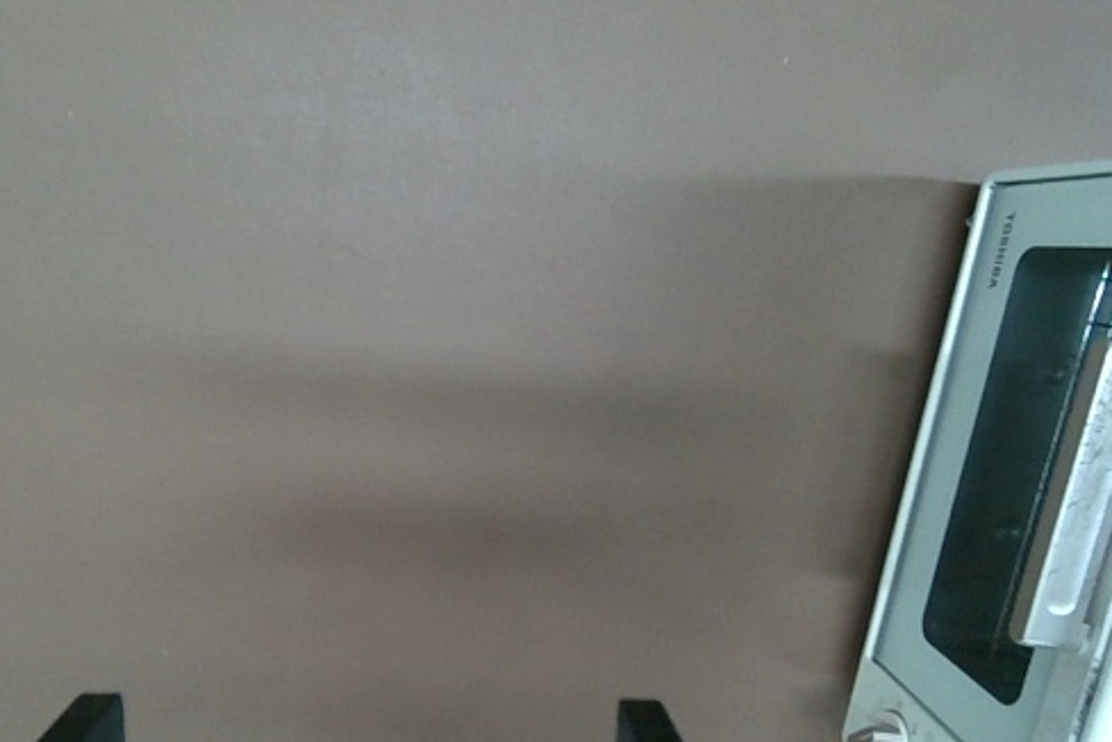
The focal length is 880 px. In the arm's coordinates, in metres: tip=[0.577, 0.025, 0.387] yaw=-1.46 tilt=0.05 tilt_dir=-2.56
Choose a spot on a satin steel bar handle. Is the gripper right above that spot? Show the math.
Satin steel bar handle: at (1099, 495)
Where the gripper would land: (415, 379)
Error right in the picture ≈ 0.288 m
Error up in the picture ≈ -0.028 m
Picture right, in the arm's axes = (cos(yaw), sin(yaw)) = (cos(-1.46), sin(-1.46)) = (0.111, -0.994)
Picture up, in the arm's axes = (-sin(yaw), cos(yaw)) = (0.994, 0.111)
Move = error right × picture right + error up × picture up = 0.288 × (0.111, -0.994) + (-0.028) × (0.994, 0.111) = (0.004, -0.289) m
Target = tip + move = (0.577, 0.025) + (0.004, -0.289) = (0.581, -0.264) m
Distance to move = √(0.004² + (-0.289)²) = 0.289 m
Lined up (within 0.02 m)? 0.289 ≥ 0.02, so no
